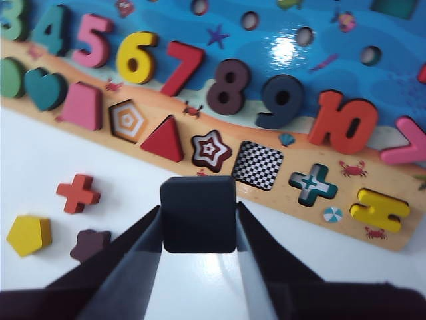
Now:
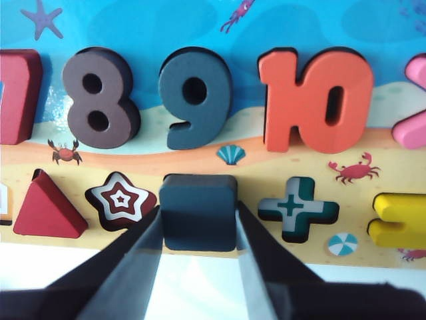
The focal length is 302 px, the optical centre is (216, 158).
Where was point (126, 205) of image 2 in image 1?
[210, 153]
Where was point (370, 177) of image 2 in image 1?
[360, 176]
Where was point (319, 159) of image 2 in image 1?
[335, 157]
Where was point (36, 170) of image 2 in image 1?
[170, 115]
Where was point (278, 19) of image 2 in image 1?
[338, 76]
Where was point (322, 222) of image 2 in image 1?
[325, 197]
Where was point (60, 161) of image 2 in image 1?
[187, 114]
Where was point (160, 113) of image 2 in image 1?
[256, 104]
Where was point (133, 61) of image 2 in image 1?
[254, 73]
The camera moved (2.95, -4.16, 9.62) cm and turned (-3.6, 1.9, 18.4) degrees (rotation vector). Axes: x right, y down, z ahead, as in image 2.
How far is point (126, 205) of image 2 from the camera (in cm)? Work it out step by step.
Match in image 1: (210, 153)
Lens distortion: small
Corrected for the turn = (210, 153) rotated by (3.6, -1.9, -18.4) degrees = (196, 138)
Parallax in x = 196 − 126 = 70 px
Pixels from centre = 196 − 216 = -20 px
Depth = (focal length × move right − pixels from centre × move ahead) ÷ parallax = (302 × 2.95 − (-20) × 9.62) ÷ 70 = (890.9 − (-192.4)) ÷ 70 = 1083.3 ÷ 70 = 15.5 cm
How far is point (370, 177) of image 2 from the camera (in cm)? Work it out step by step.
Match in image 1: (360, 176)
Lens distortion: small
Corrected for the turn = (360, 176) rotated by (3.6, -1.9, -18.4) degrees = (344, 113)
Parallax in y = 113 − 177 = -64 px
Pixels from centre = 113 − 158 = -45 px
Depth = (focal length × move down − pixels from centre × move ahead) ÷ parallax = (302 × (-4.16) − (-45) × 9.62) ÷ (-64) = (-1256.32 − (-432.9)) ÷ (-64) = -823.42 ÷ (-64) = 12.9 cm
